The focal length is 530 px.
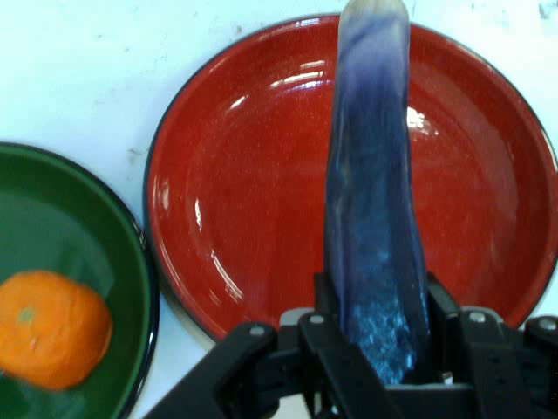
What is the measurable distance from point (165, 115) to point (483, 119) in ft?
0.669

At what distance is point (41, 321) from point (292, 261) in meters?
0.143

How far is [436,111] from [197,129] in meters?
0.160

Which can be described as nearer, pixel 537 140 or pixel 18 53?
pixel 537 140

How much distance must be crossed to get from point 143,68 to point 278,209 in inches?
5.73

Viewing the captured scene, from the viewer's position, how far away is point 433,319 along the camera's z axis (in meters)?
0.156

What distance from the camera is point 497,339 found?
12.1 centimetres

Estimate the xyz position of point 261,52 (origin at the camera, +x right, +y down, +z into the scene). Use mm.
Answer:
(-11, -102, 345)

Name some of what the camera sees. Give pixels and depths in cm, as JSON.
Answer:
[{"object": "eggplant", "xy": [375, 201], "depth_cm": 16.9}, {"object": "empty red plate", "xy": [236, 227], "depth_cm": 33.4}, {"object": "green plate", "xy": [52, 253], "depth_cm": 32.9}]

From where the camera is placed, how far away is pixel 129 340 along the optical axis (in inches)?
11.99

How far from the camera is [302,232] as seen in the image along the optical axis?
1.091ft

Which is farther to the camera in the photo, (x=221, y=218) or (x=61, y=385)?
(x=221, y=218)

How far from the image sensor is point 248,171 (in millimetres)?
347

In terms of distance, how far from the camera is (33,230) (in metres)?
0.333

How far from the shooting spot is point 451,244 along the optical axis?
0.329 metres

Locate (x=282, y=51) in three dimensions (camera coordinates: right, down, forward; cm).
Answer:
(0.2, -10.5, 35.1)

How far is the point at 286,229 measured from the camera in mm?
334

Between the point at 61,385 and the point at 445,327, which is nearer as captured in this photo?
the point at 445,327
